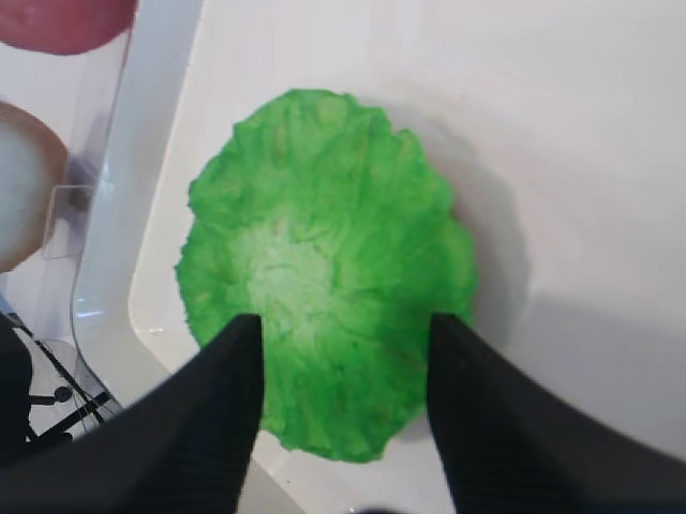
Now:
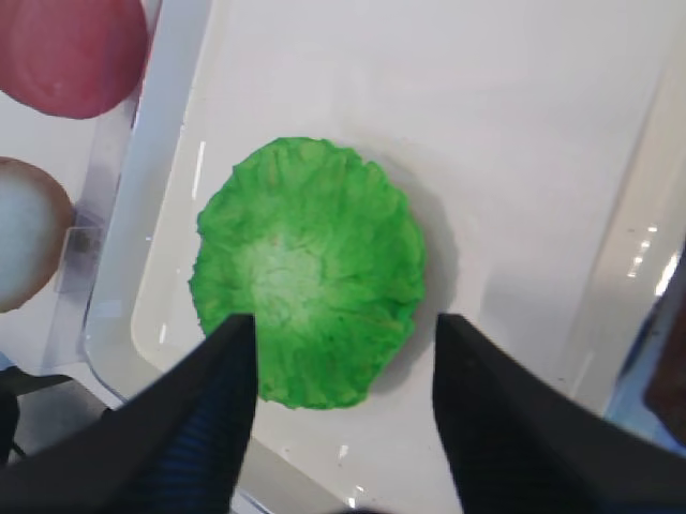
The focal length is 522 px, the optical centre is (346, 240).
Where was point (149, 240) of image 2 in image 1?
[148, 206]
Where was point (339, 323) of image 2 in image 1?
[352, 350]
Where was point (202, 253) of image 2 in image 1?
[193, 232]
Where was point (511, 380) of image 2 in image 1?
on the gripper
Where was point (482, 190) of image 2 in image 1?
[576, 181]
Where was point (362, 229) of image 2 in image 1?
[390, 227]
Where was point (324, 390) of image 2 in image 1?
[328, 433]
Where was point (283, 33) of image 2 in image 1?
out of view
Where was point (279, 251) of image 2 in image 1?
[281, 242]
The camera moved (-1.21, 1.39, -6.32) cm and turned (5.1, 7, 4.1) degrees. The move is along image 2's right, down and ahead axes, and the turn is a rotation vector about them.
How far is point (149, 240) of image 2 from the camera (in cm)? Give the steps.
Same point in image 1: (148, 206)
Lens distortion: small
With the camera's turn undone = (148, 206) rotated by (-5.1, -7, -4.1) degrees = (71, 269)
Parallax in x = 71 - 149 = -78 px
Pixels from centre = 71 - 346 = -275 px
Depth = (focal length · move right - pixels from centre · move ahead) / parallax = (522 · (-1.21) - (-275) · (-6.32)) / (-78) = (-631.62 - 1738) / (-78) = -2369.62 / (-78) = 30.4 cm
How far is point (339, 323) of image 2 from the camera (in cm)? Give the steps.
Same point in image 1: (352, 350)
Lens distortion: small
With the camera's turn undone = (352, 350) rotated by (-5.1, -7, -4.1) degrees = (297, 402)
Parallax in y = 402 - 323 = 79 px
Pixels from centre = 402 - 240 = 162 px
Depth = (focal length · move down - pixels from centre · move ahead) / parallax = (522 · 1.39 - 162 · (-6.32)) / 79 = (725.58 - (-1023.84)) / 79 = 1749.42 / 79 = 22.1 cm
